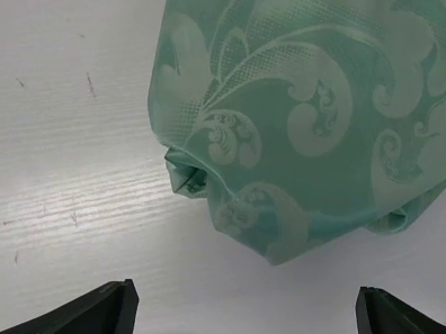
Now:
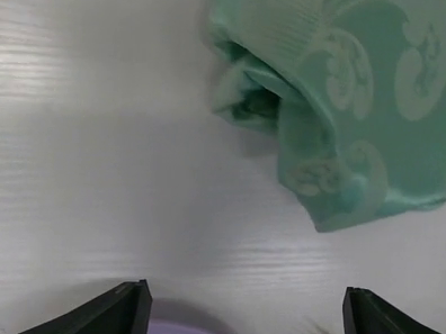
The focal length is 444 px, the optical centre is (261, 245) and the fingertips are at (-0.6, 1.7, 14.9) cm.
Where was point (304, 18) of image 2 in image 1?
[189, 111]
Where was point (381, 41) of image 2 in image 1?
[264, 107]
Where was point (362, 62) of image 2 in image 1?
[244, 126]
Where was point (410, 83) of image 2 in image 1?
[307, 129]
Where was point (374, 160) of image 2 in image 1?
[277, 194]
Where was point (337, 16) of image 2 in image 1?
[218, 101]
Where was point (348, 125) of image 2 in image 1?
[237, 173]
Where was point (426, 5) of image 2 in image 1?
[309, 69]
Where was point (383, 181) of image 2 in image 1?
[295, 208]
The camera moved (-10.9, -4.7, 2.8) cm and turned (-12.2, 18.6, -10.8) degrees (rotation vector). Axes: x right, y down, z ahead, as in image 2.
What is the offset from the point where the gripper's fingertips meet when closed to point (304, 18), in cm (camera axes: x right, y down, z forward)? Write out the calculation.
Same point in image 1: (189, 111)
Lens distortion: small
Corrected for the turn = (189, 111) rotated by (12.2, -18.6, 10.8) degrees = (55, -54)
Disparity in x = 55 - 304 = -249 px
Pixels from centre = 55 - 261 = -206 px
Depth = (focal length * move right - pixels from centre * move ahead) / disparity = (444 * (-10.9) - (-206) * 2.8) / (-249) = (-4839.6 - (-576.8)) / (-249) = -4262.8 / (-249) = 17.1 cm
Right of the camera ~ 1.7 cm
Down from the camera ~ -8.9 cm
Offset = (right, down, depth) - fingertips = (1.7, -8.9, 17.1) - (-0.6, 1.7, 14.9) = (2.3, -10.6, 2.2) cm
Is that point where the fingertips would close? no
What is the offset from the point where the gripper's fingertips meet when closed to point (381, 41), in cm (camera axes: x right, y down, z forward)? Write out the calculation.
Same point in image 1: (264, 107)
Lens distortion: small
Corrected for the turn = (264, 107) rotated by (12.2, -18.6, 10.8) degrees = (149, -26)
Disparity in x = 149 - 381 = -232 px
Pixels from centre = 149 - 261 = -112 px
Depth = (focal length * move right - pixels from centre * move ahead) / disparity = (444 * (-10.9) - (-112) * 2.8) / (-232) = (-4839.6 - (-313.6)) / (-232) = -4526 / (-232) = 19.5 cm
Right of the camera = (x - centre x) * depth / focal length = (381 - 261) * 19.5 / 444 = 5.3 cm
Down from the camera = (y - centre y) * depth / focal length = (41 - 245) * 19.5 / 444 = -9.0 cm
Offset = (right, down, depth) - fingertips = (5.3, -9.0, 19.5) - (-0.6, 1.7, 14.9) = (5.9, -10.7, 4.6) cm
Is that point where the fingertips would close? no
